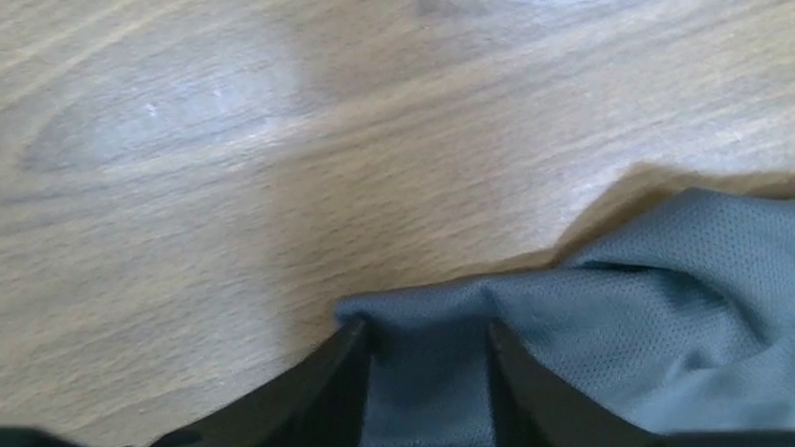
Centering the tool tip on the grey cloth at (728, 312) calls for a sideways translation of 7.8 cm right.
